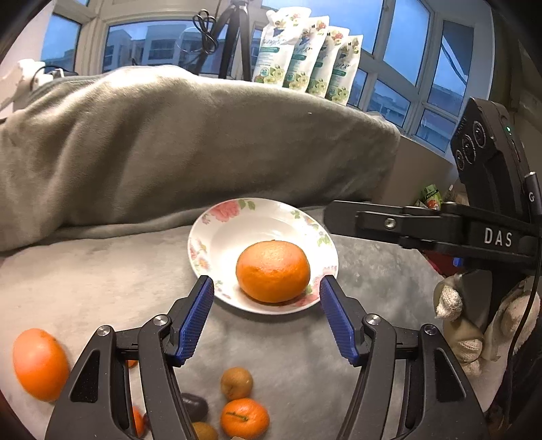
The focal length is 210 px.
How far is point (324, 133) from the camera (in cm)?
29.1
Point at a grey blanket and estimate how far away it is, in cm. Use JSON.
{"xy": [128, 150], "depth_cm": 19.4}
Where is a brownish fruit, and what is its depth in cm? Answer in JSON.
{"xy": [236, 382], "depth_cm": 12.5}
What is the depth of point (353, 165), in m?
0.36
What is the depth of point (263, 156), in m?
0.28
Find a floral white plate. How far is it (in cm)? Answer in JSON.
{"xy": [236, 223], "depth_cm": 28.0}
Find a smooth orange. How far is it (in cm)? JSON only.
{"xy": [271, 271], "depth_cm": 17.0}
